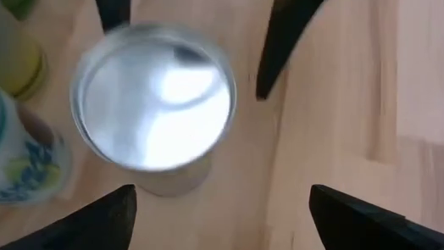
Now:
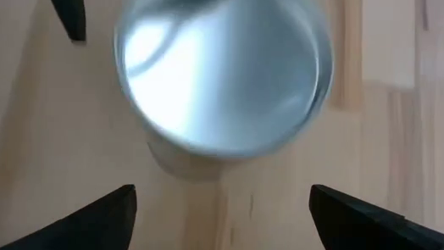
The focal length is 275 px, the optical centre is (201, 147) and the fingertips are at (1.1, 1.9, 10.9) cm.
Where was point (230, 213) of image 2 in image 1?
[273, 245]
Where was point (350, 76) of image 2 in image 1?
[385, 131]
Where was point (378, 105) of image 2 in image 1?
[411, 158]
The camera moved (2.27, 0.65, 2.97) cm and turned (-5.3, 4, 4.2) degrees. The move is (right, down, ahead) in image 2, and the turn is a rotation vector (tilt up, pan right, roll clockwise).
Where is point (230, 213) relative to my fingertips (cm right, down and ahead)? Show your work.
Same point in image 1: (273, 245)
Lens distortion: small
Without the rotation = (273, 245) rotated by (5.3, -4, -4.2) degrees = (257, 211)
Parallax in x = 257 - 230 = 27 px
Pixels from centre = 257 - 201 = 56 px
Depth = (focal length × move right - pixels from centre × move ahead) / parallax = (275 × 2.27 - 56 × 2.97) / 27 = (624.25 - 166.32) / 27 = 457.93 / 27 = 17.0 cm
Right of the camera = (x - centre x) × depth / focal length = (230 - 201) × 17.0 / 275 = 1.8 cm
Down from the camera = (y - centre y) × depth / focal length = (213 - 147) × 17.0 / 275 = 4.1 cm
From the fingertips = (right, down, depth) - fingertips = (1.8, 4.1, 17.0) - (1.1, 1.9, 10.9) = (0.7, 2.2, 6.1) cm
If I closed now, would that point be between the fingertips? no
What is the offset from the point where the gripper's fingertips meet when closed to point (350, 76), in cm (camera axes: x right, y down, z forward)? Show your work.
Same point in image 1: (385, 131)
Lens distortion: small
Without the rotation = (385, 131) rotated by (5.3, -4, -4.2) degrees = (358, 94)
Parallax in y = 94 - 76 = 18 px
Pixels from centre = 94 - 147 = -53 px
Depth = (focal length × move down - pixels from centre × move ahead) / parallax = (275 × 0.65 - (-53) × 2.97) / 18 = (178.75 - (-157.41)) / 18 = 336.16 / 18 = 18.7 cm
Right of the camera = (x - centre x) × depth / focal length = (350 - 201) × 18.7 / 275 = 10.1 cm
Down from the camera = (y - centre y) × depth / focal length = (76 - 147) × 18.7 / 275 = -4.8 cm
From the fingertips = (right, down, depth) - fingertips = (10.1, -4.8, 18.7) - (1.1, 1.9, 10.9) = (9.0, -6.7, 7.8) cm
If I closed now, would that point be between the fingertips? no
